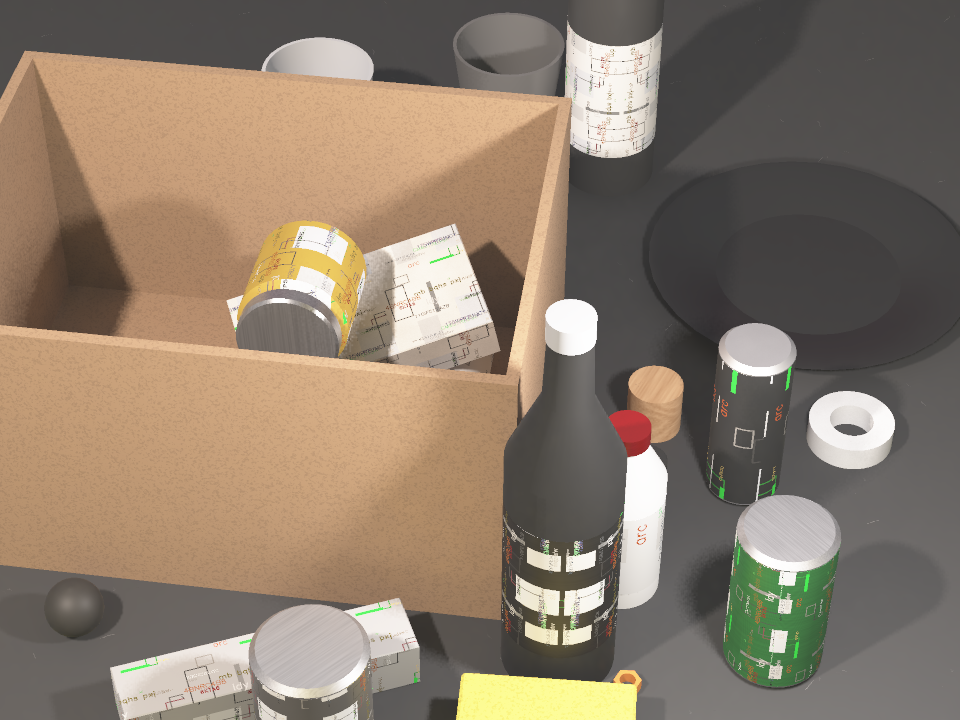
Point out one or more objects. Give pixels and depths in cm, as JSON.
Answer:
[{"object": "can", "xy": [780, 590], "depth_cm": 140.3}, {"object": "bottle", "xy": [563, 515], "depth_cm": 134.8}]

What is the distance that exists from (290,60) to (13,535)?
1.669ft

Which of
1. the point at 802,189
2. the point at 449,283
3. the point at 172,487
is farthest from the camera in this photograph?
the point at 802,189

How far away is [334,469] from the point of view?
4.715 ft

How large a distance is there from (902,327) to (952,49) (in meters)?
0.400

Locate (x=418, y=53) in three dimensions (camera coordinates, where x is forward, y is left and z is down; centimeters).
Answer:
(200.2, 5.5, -27.5)

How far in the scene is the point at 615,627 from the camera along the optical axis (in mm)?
1464

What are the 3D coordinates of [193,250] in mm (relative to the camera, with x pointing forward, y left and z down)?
(1720, 221, -84)

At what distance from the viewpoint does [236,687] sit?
142.4 centimetres

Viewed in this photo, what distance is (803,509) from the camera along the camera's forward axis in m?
1.423

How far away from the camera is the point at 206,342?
67.48 inches

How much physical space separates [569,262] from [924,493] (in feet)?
1.167

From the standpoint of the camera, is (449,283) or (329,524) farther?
(449,283)

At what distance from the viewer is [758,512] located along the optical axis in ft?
4.663

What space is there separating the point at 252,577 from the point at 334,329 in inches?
7.17

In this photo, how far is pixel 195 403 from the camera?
4.640ft

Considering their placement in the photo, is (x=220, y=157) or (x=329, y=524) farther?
(x=220, y=157)

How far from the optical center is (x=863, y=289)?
1.761m
